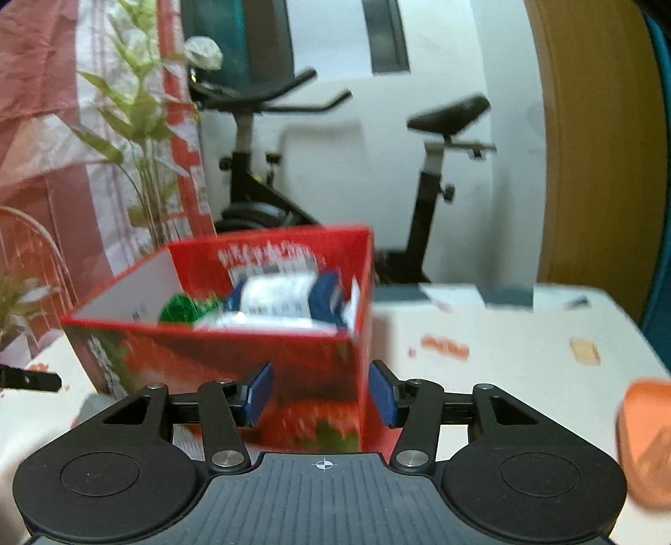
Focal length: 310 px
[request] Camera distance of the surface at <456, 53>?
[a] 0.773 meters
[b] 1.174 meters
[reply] a
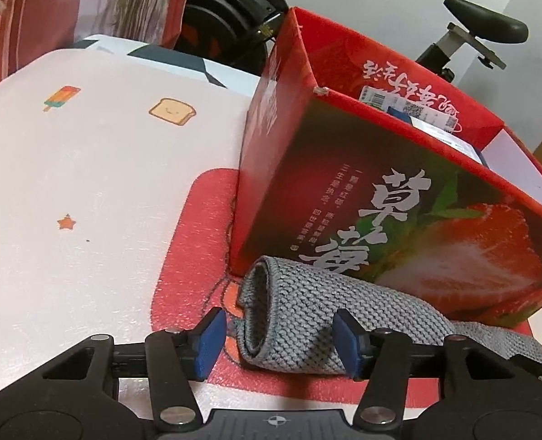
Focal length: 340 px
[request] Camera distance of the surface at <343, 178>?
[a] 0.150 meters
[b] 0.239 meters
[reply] a
